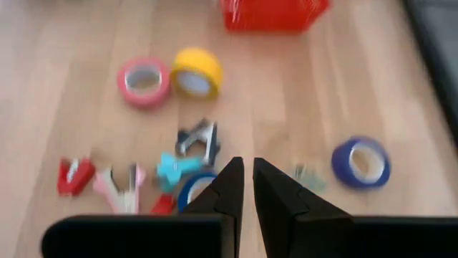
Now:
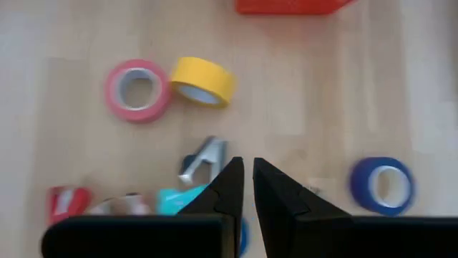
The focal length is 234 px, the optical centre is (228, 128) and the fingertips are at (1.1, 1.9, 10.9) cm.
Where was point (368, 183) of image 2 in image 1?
[349, 162]
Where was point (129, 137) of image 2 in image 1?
[134, 120]
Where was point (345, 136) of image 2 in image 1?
[323, 123]
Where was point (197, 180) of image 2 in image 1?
[190, 154]
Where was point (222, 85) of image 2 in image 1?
[213, 71]
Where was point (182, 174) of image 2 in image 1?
[177, 147]
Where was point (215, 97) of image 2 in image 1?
[206, 81]
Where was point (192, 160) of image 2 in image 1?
[187, 137]
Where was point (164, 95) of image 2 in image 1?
[165, 85]
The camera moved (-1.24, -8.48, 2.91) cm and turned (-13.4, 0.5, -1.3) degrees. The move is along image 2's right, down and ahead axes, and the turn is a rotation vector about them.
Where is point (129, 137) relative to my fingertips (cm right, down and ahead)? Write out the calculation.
In image 1: (134, 120)
Lens distortion: small
Corrected for the turn = (134, 120) rotated by (13.4, -0.5, 1.3) degrees = (129, 61)
Shift in y = 61 - 137 = -76 px
Pixels from centre = 61 - 128 = -67 px
Depth = (focal length · move down - pixels from centre · move ahead) / shift = (234 · (-8.48) - (-67) · 2.91) / (-76) = (-1984.32 - (-194.97)) / (-76) = -1789.35 / (-76) = 23.5 cm
Right of the camera = (x - centre x) · depth / focal length = (129 - 228) · 23.5 / 234 = -9.9 cm
Down from the camera = (y - centre y) · depth / focal length = (137 - 128) · 23.5 / 234 = 0.9 cm
Offset = (right, down, depth) - fingertips = (-9.9, 0.9, 23.5) - (1.1, 1.9, 10.9) = (-11.0, -1.0, 12.6) cm
Between the fingers? no
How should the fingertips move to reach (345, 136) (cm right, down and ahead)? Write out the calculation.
In image 1: (323, 123)
Lens distortion: small
Corrected for the turn = (323, 123) rotated by (13.4, -0.5, 1.3) degrees = (324, 69)
Shift in y = 69 - 136 = -67 px
Pixels from centre = 69 - 128 = -59 px
Depth = (focal length · move down - pixels from centre · move ahead) / shift = (234 · (-8.48) - (-59) · 2.91) / (-67) = (-1984.32 - (-171.69)) / (-67) = -1812.63 / (-67) = 27.1 cm
Right of the camera ≈ 13.8 cm
Down from the camera ≈ 0.9 cm
Offset = (right, down, depth) - fingertips = (13.8, 0.9, 27.1) - (1.1, 1.9, 10.9) = (12.7, -1.0, 16.2) cm
Between the fingers? no
